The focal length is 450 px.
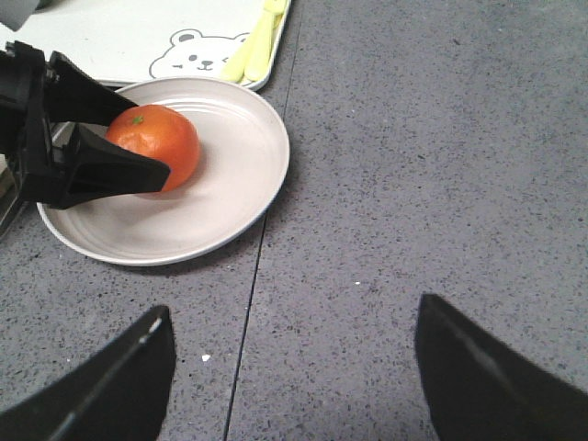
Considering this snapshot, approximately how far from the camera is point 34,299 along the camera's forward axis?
317 mm

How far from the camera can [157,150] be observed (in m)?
0.334

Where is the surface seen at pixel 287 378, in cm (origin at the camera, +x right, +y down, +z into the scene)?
(-0.2, 10.3, 27.8)

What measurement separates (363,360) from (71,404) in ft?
0.770

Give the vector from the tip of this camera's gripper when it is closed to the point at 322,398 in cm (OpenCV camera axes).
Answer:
(1.6, 8.0, 15.4)

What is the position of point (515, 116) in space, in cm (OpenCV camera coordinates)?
(20.3, -8.4, 41.1)

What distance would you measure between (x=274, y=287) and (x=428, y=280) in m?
0.107

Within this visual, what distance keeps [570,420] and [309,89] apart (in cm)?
40.9

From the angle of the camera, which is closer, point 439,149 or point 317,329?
point 317,329

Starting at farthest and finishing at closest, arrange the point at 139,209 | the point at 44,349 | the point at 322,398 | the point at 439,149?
the point at 439,149 → the point at 139,209 → the point at 44,349 → the point at 322,398

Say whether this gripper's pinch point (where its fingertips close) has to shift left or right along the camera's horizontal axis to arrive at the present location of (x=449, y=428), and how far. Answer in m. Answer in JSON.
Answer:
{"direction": "right", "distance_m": 0.030}

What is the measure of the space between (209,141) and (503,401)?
1.179 feet

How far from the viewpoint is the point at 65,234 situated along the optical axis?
318 mm

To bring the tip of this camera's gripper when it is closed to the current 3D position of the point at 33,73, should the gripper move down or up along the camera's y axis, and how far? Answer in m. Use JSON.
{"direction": "up", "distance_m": 0.111}

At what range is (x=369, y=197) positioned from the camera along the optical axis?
36.0cm

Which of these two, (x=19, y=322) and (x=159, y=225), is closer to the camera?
(x=19, y=322)

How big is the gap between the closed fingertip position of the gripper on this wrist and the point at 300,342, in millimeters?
183

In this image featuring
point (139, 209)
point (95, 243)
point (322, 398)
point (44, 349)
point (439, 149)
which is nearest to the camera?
point (322, 398)

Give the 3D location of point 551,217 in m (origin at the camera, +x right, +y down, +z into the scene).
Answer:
(0.196, 0.005, 0.344)

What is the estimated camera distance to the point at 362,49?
48.1 cm

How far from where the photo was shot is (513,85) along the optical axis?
437 millimetres

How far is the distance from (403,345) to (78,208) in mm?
263

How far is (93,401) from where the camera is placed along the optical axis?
2.85 inches

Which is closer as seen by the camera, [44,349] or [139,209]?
[44,349]

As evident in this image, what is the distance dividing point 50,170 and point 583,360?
0.332 meters

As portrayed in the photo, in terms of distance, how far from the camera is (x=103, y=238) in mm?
344

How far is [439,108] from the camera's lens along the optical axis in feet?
1.378
